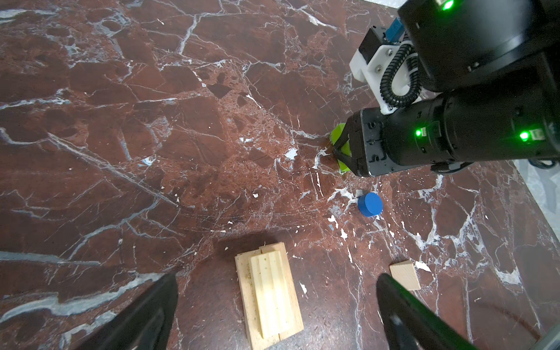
How deep is the plain pale plank at (403, 272) relative to the fingertips, in the gripper's pointing direction? [m] Leave out the unit.

0.114

Say whether the plain pale plank at (403, 272) is left of the gripper. Reply YES or NO.

NO

